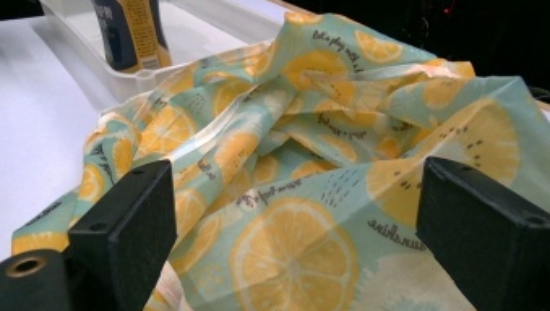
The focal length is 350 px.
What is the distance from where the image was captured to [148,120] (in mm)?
259

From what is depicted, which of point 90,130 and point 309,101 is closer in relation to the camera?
point 309,101

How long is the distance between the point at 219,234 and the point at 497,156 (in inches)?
4.11

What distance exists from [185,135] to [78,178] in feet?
0.273

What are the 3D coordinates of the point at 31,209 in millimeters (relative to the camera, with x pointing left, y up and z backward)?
(159, -36, -225)

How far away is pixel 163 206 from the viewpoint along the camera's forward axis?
0.305ft

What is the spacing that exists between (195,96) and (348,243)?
6.75 inches

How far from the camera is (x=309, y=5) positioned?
1.526m

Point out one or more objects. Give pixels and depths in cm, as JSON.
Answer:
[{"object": "bag", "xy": [305, 204], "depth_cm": 13.3}]

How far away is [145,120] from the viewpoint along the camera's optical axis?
25.9 centimetres

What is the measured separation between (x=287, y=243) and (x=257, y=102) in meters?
0.120

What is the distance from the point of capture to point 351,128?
0.833 feet

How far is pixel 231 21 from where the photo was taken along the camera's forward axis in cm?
48.4

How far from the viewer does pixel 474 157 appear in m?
0.110

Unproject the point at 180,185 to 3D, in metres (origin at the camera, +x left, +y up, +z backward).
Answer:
(0.045, -0.014, -0.167)

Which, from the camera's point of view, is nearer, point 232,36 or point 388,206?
point 388,206

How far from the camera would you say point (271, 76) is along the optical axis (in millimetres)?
236
